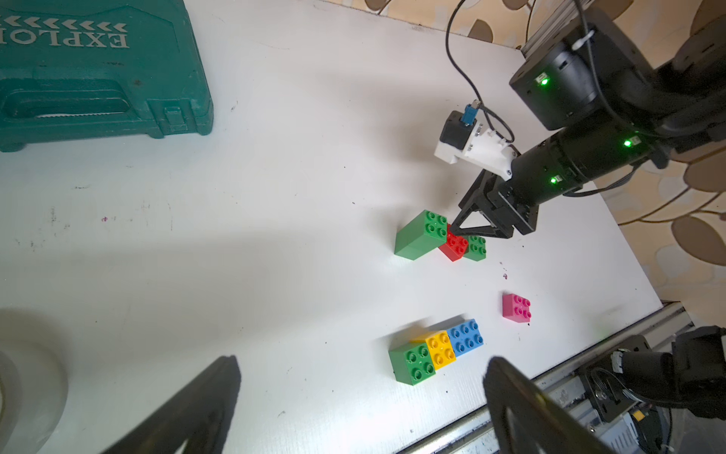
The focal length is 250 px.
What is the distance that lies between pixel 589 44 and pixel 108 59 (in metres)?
0.448

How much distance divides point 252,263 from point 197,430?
22.5 cm

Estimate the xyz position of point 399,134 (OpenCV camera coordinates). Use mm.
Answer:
(65, -150, 441)

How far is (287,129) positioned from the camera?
367mm

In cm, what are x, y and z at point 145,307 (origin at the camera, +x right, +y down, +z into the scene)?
(-20.7, 7.2, 24.1)

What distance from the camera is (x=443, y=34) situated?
0.622 m

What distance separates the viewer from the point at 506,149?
30.3 centimetres

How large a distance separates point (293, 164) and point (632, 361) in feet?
1.870

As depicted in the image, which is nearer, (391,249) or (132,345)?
(132,345)

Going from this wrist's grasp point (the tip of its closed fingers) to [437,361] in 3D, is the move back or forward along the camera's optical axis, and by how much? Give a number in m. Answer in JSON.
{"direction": "forward", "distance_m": 0.181}

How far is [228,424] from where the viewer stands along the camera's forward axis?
0.290 feet

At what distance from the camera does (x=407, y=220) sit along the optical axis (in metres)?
0.380

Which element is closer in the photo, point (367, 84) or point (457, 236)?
point (457, 236)

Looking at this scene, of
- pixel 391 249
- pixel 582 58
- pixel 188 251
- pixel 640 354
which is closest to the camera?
pixel 582 58

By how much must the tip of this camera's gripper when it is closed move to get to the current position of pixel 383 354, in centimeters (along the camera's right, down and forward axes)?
(2.5, 9.0, 20.3)

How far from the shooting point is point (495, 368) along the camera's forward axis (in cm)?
8.8

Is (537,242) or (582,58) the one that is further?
(537,242)

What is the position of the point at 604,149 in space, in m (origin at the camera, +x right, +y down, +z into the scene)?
(0.221, -0.066, 0.230)

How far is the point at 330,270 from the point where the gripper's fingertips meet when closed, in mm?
221

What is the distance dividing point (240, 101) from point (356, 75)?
0.212 meters

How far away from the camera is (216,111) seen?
34.0cm

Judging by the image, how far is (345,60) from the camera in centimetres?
46.4

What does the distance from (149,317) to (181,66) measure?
256 mm

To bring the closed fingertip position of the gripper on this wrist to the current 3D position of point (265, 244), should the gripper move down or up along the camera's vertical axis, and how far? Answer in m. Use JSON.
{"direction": "up", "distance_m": 0.031}

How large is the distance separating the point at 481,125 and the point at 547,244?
0.295 meters

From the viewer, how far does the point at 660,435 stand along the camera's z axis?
0.382m

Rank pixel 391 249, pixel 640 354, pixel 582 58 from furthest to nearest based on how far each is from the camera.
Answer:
pixel 640 354, pixel 391 249, pixel 582 58
